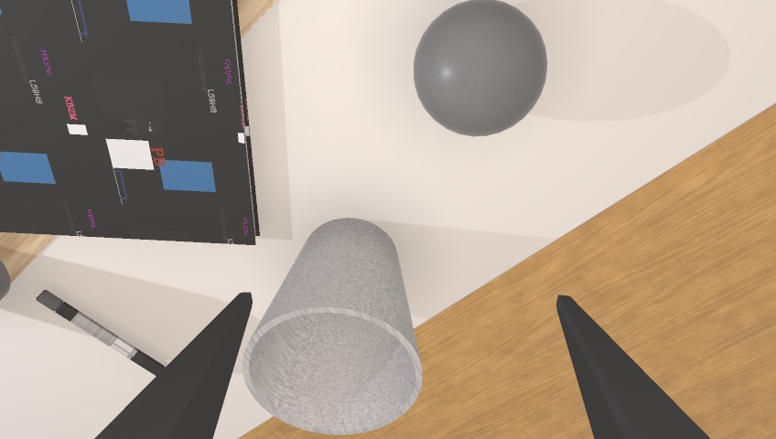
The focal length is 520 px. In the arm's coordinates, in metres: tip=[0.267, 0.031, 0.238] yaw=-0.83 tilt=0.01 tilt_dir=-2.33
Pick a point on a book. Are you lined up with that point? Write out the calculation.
Book: pixel (125, 121)
Spot straight below the gripper: (403, 126)
Offset right in the image ≈ -0.138 m
Offset up in the image ≈ 0.007 m
Image right, in the arm's axes = (cos(yaw), sin(yaw)) = (cos(-0.83), sin(-0.83)) = (0.675, -0.738)
Image up, in the arm's axes = (-sin(yaw), cos(yaw)) = (0.738, 0.675)
Move = offset right * image right + offset up * image up = -0.138 * (0.675, -0.738) + 0.007 * (0.738, 0.675) = (-0.088, 0.107) m
Target = tip + move = (0.267, 0.031) + (-0.088, 0.107) = (0.179, 0.138) m
Length of the move = sqrt((-0.088)^2 + 0.107^2) = 0.139 m
Lined up (within 0.02 m)? 0.139 >= 0.02, so no
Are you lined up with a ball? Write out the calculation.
Ball: pixel (479, 68)
Spot straight below the gripper: (403, 126)
Offset right in the image ≈ 0.028 m
Offset up in the image ≈ 0.044 m
Image right, in the arm's axes = (cos(yaw), sin(yaw)) = (cos(-0.83), sin(-0.83)) = (0.675, -0.738)
Image up, in the arm's axes = (-sin(yaw), cos(yaw)) = (0.738, 0.675)
Move = offset right * image right + offset up * image up = 0.028 * (0.675, -0.738) + 0.044 * (0.738, 0.675) = (0.051, 0.009) m
Target = tip + move = (0.267, 0.031) + (0.051, 0.009) = (0.318, 0.040) m
Length of the move = sqrt(0.051^2 + 0.009^2) = 0.052 m
Lined up (within 0.02 m)? 0.052 >= 0.02, so no
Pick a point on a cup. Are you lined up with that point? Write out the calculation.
Cup: pixel (333, 349)
Spot straight below the gripper: (403, 126)
Offset right in the image ≈ -0.037 m
Offset up in the image ≈ -0.114 m
Image right, in the arm's axes = (cos(yaw), sin(yaw)) = (cos(-0.83), sin(-0.83)) = (0.675, -0.738)
Image up, in the arm's axes = (-sin(yaw), cos(yaw)) = (0.738, 0.675)
Move = offset right * image right + offset up * image up = -0.037 * (0.675, -0.738) + (-0.114) * (0.738, 0.675) = (-0.109, -0.050) m
Target = tip + move = (0.267, 0.031) + (-0.109, -0.050) = (0.158, -0.019) m
Length of the move = sqrt((-0.109)^2 + (-0.050)^2) = 0.120 m
Lined up (within 0.02 m)? 0.120 >= 0.02, so no
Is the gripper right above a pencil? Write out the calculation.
Pencil: pixel (99, 332)
Spot straight below the gripper: (403, 126)
Offset right in the image ≈ -0.197 m
Offset up in the image ≈ -0.140 m
Image right, in the arm's axes = (cos(yaw), sin(yaw)) = (cos(-0.83), sin(-0.83)) = (0.675, -0.738)
Image up, in the arm's axes = (-sin(yaw), cos(yaw)) = (0.738, 0.675)
Move = offset right * image right + offset up * image up = -0.197 * (0.675, -0.738) + (-0.140) * (0.738, 0.675) = (-0.236, 0.051) m
Target = tip + move = (0.267, 0.031) + (-0.236, 0.051) = (0.031, 0.082) m
Length of the move = sqrt((-0.236)^2 + 0.051^2) = 0.241 m
Lined up (within 0.02 m)? 0.241 >= 0.02, so no
